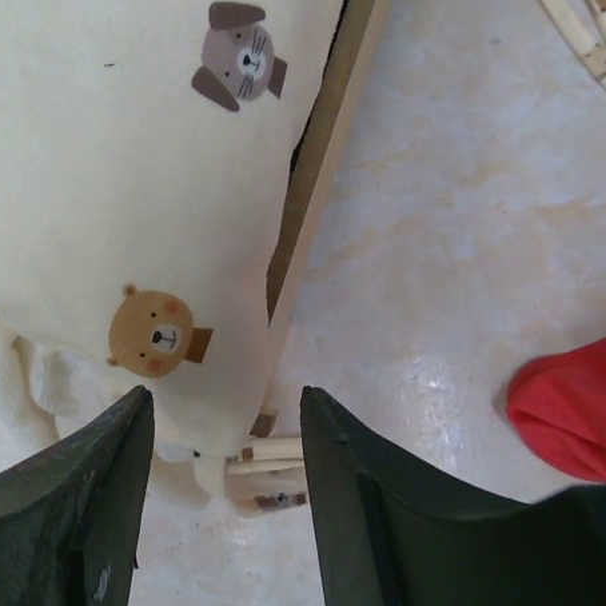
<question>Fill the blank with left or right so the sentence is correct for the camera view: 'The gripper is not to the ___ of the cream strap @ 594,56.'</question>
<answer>right</answer>
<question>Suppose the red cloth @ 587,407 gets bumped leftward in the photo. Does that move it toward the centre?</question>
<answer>yes</answer>
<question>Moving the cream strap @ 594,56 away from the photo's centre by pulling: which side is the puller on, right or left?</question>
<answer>right</answer>
